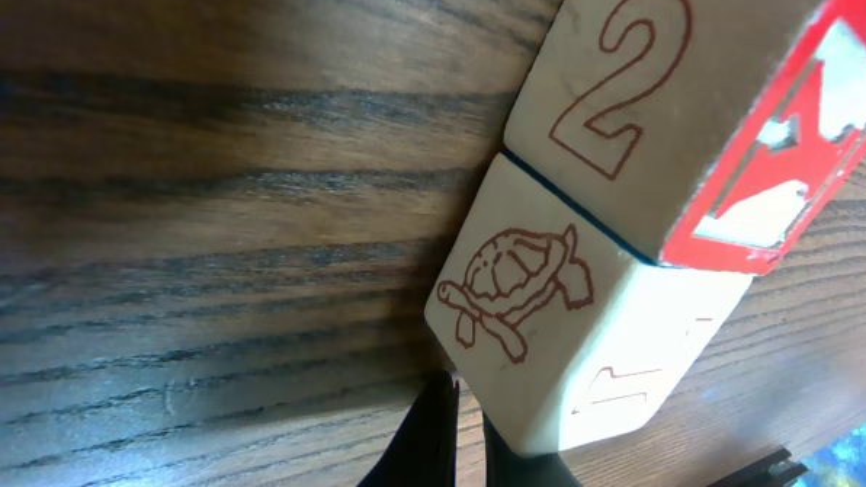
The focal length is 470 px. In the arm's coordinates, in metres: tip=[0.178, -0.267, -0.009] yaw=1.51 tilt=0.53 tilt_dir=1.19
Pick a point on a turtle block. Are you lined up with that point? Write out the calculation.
Turtle block: at (573, 326)
Where the gripper would land: (454, 381)
Error right in the image: about 0.003 m
Error up in the image: about 0.039 m
Image right, in the arm's axes = (cos(yaw), sin(yaw)) = (cos(1.51), sin(1.51)) = (0.061, 0.998)
Image up, in the arm's axes = (-sin(yaw), cos(yaw)) = (-0.998, 0.061)
Move = error right * image right + error up * image up = 0.003 * (0.061, 0.998) + 0.039 * (-0.998, 0.061) = (-0.039, 0.005) m
Target = tip + move = (0.178, -0.267) + (-0.039, 0.005) = (0.139, -0.262) m
Distance to move = sqrt((-0.039)^2 + 0.005^2) = 0.039 m
Lined up (within 0.02 m)? 0.039 >= 0.02, so no
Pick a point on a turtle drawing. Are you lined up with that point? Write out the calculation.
Turtle drawing: at (525, 269)
Where the gripper would land: (454, 381)
Error right in the image: about 0.002 m
Error up in the image: about 0.041 m
Image right, in the arm's axes = (cos(yaw), sin(yaw)) = (cos(1.51), sin(1.51)) = (0.061, 0.998)
Image up, in the arm's axes = (-sin(yaw), cos(yaw)) = (-0.998, 0.061)
Move = error right * image right + error up * image up = 0.002 * (0.061, 0.998) + 0.041 * (-0.998, 0.061) = (-0.041, 0.004) m
Target = tip + move = (0.178, -0.267) + (-0.041, 0.004) = (0.137, -0.263) m
Distance to move = sqrt((-0.041)^2 + 0.004^2) = 0.041 m
Lined up (within 0.02 m)? 0.041 >= 0.02, so no
